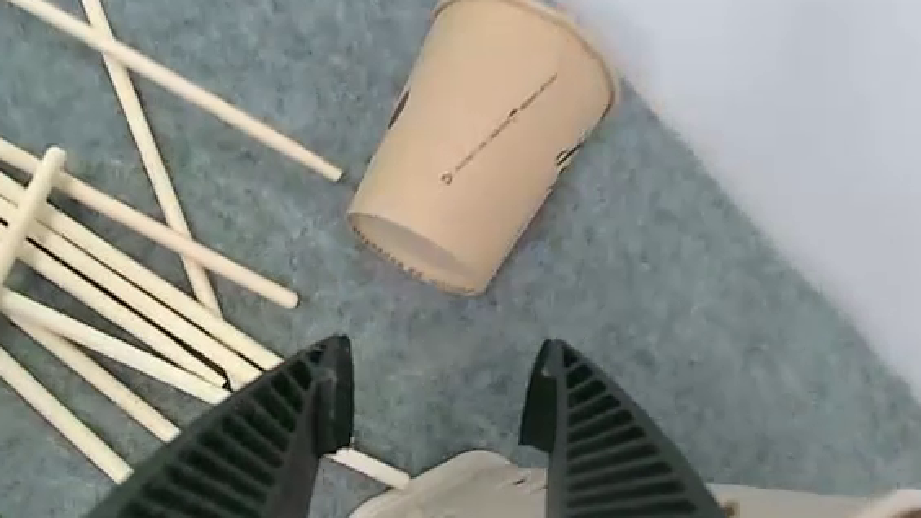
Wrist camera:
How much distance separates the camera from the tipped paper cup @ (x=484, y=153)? Approximately 0.233 m.
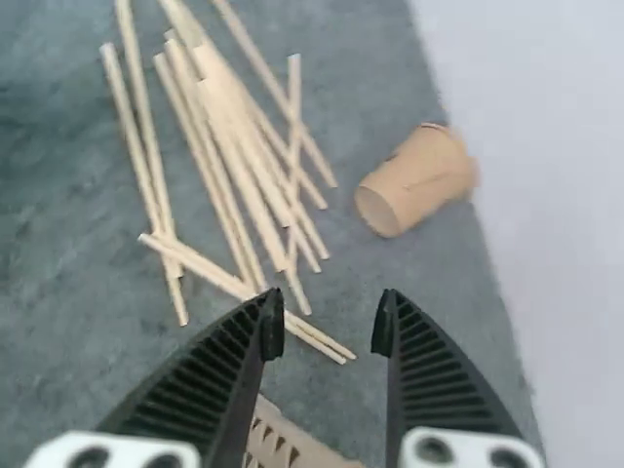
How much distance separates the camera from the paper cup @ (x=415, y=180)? Approximately 0.355 m.
